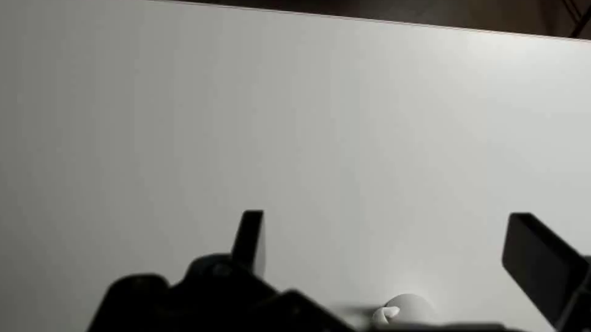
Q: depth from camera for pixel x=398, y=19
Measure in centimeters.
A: Roughly 144.9 cm.
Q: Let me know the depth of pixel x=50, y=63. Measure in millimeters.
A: Roughly 507 mm.
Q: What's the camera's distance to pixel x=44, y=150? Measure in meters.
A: Roughly 0.536 m.
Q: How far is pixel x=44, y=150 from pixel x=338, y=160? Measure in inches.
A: Roughly 13.7 in.
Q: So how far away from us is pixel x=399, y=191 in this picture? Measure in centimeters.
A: Roughly 54.5 cm.
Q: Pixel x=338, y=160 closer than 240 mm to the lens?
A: No.
